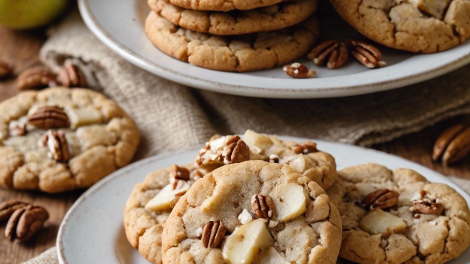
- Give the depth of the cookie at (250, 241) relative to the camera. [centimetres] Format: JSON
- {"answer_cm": 56.1}
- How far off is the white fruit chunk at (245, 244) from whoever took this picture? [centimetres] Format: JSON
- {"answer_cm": 56.1}
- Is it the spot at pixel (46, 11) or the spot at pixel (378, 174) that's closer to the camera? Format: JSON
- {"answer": "spot at pixel (378, 174)"}
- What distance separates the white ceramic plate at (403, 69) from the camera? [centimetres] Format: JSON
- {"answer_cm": 68.1}
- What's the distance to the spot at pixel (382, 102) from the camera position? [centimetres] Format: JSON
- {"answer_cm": 71.9}
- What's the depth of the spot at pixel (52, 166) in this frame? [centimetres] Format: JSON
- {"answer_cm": 66.4}
